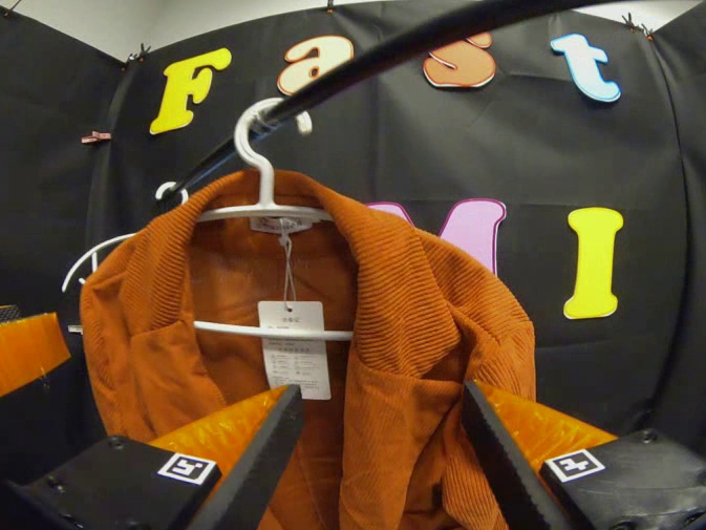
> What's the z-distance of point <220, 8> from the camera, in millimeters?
The depth is 1071mm.
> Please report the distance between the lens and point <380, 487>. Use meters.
Estimated at 0.199m.
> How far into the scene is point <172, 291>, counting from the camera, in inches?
I'd estimate 8.0in.
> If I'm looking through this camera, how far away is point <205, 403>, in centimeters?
It's about 20.8cm away.
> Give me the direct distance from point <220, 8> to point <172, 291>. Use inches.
About 68.3in apart.
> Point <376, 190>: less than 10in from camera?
No
